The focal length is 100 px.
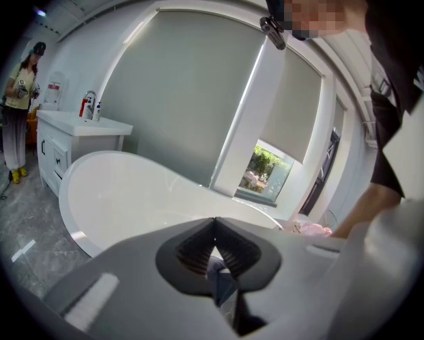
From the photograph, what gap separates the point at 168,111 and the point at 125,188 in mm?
711

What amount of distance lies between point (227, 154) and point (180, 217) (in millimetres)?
616

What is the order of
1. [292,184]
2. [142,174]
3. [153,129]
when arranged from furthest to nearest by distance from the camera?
[292,184] → [153,129] → [142,174]

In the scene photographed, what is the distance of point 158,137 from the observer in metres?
0.860

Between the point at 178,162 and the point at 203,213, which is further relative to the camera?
the point at 178,162

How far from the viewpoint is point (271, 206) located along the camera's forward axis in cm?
124.7

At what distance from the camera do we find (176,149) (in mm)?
903

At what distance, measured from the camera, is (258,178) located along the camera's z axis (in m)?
1.256

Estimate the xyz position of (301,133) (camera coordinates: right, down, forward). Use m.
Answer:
(1.053, -0.429, 0.923)

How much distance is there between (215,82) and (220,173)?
825 millimetres

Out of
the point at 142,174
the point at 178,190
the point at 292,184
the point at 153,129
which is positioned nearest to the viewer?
the point at 142,174

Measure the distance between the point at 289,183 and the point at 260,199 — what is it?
0.455m

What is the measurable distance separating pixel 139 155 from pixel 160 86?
685 millimetres

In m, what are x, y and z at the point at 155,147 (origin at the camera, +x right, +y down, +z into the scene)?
(-0.533, -0.210, 0.881)

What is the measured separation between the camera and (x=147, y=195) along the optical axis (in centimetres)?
62.9

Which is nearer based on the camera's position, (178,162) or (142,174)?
(142,174)

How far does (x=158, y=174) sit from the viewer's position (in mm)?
703

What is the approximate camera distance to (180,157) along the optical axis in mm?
924

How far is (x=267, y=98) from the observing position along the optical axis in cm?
68.8

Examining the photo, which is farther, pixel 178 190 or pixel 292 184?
pixel 292 184

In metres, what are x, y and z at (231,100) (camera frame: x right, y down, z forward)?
(0.180, -0.638, 0.818)

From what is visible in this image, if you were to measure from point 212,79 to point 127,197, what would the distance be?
3.738 feet

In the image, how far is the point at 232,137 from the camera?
0.782 meters
